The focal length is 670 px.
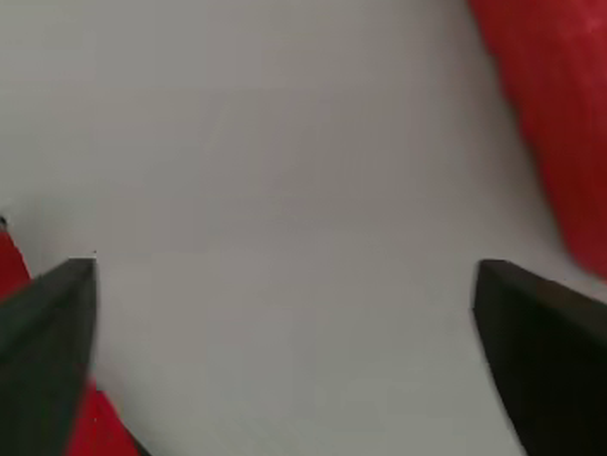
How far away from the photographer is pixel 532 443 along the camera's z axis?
9.6 cm

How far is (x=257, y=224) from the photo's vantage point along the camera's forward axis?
31.4 centimetres

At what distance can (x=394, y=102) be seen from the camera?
1.199 ft

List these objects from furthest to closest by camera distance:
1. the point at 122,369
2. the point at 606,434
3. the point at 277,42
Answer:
the point at 277,42 > the point at 122,369 > the point at 606,434

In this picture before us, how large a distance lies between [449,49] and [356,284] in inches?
6.42

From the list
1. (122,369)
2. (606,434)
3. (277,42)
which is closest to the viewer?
(606,434)

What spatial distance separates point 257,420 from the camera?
0.278 meters

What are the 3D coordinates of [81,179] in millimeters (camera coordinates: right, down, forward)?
(-102, -22, 298)

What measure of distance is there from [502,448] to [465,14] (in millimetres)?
246

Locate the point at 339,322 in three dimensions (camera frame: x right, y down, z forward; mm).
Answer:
(15, 41, 305)

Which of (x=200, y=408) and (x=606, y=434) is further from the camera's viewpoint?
(x=200, y=408)

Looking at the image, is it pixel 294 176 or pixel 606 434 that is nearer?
pixel 606 434

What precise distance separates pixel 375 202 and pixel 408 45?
0.107 metres

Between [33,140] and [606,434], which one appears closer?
[606,434]

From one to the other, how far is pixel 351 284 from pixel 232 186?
71 mm

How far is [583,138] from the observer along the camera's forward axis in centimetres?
33.2

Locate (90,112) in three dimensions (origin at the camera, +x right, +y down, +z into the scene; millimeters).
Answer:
(-103, -56, 313)

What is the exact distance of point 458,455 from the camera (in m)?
0.295

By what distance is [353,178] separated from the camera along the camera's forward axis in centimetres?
33.9

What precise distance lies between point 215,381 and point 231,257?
0.055 m

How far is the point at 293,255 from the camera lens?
312mm

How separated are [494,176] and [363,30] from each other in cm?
10.9

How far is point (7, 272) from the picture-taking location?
245 mm
